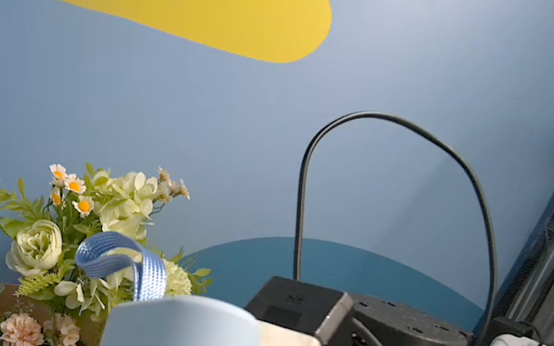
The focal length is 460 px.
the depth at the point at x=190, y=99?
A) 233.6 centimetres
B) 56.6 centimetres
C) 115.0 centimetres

B)

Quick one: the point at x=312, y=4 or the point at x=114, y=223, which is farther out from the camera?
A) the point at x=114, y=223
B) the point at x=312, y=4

B)

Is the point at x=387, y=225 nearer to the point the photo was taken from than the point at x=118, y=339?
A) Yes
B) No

B)

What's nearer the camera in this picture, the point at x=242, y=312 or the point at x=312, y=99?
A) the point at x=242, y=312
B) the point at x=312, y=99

A)

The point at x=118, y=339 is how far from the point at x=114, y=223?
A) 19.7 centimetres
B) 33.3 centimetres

B)

